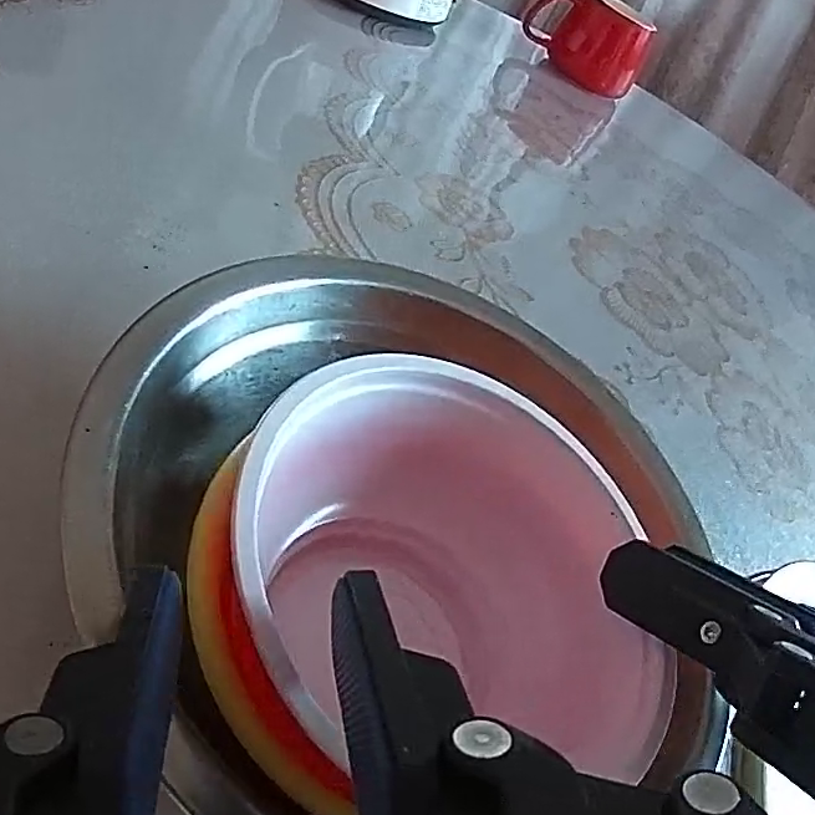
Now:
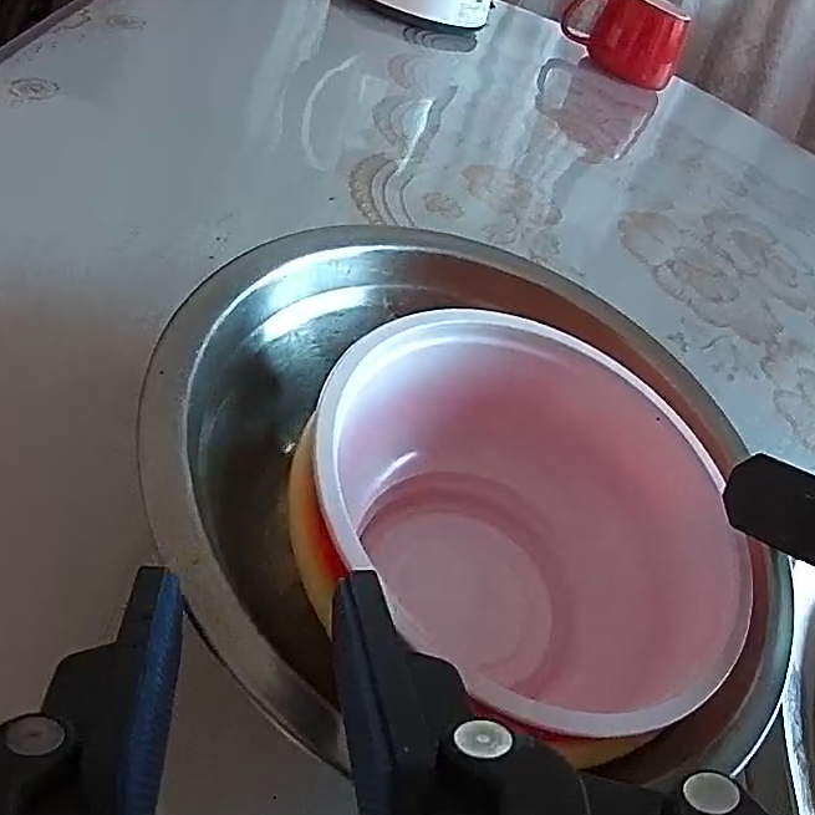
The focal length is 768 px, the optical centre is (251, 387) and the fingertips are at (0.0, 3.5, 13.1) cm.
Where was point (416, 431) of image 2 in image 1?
[344, 477]
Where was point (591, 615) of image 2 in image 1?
[507, 672]
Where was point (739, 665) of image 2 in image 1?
[676, 712]
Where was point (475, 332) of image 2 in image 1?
[415, 380]
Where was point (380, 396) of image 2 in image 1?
[311, 440]
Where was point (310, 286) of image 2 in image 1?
[254, 322]
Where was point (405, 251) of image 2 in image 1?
[353, 286]
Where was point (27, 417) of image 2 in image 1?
out of view
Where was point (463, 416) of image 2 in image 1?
[394, 464]
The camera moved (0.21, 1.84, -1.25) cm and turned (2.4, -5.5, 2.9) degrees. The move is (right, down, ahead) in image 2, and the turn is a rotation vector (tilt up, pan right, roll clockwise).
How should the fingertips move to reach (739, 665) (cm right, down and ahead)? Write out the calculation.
Match in image 1: (676, 712)
Lens distortion: too large to triangulate
Estimated depth ≈ 14.2 cm
Right of the camera ≈ 11.3 cm
Down from the camera ≈ 6.4 cm
From the fingertips = (right, down, depth) − fingertips = (11.3, 6.4, 14.2) − (0.0, 3.5, 13.1) = (11.3, 2.9, 1.1) cm
Would the fingertips close on that exact spot? no
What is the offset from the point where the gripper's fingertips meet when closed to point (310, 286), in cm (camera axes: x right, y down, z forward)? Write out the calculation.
Match in image 1: (254, 322)
Lens distortion: small
Without the rotation = (254, 322) rotated by (-2.4, 5.5, -2.9) degrees = (325, 352)
Disparity in y = 352 − 286 = 66 px
Pixels from centre = 352 − 387 = -35 px
Depth = (focal length × move down − pixels from centre × move ahead) ÷ disparity = (768 × 1.84 − (-35) × (-1.25)) ÷ 66 = (1413.12 − 43.75) ÷ 66 = 1369.37 ÷ 66 = 20.7 cm
Right of the camera = (x − centre x) × depth ÷ focal length = (310 − 251) × 20.7 ÷ 768 = 1.6 cm
Down from the camera = (y − centre y) × depth ÷ focal length = (286 − 387) × 20.7 ÷ 768 = -2.7 cm
From the fingertips = (right, down, depth) − fingertips = (1.6, -2.7, 20.7) − (0.0, 3.5, 13.1) = (1.6, -6.2, 7.6) cm
Would the fingertips close on that exact spot? no
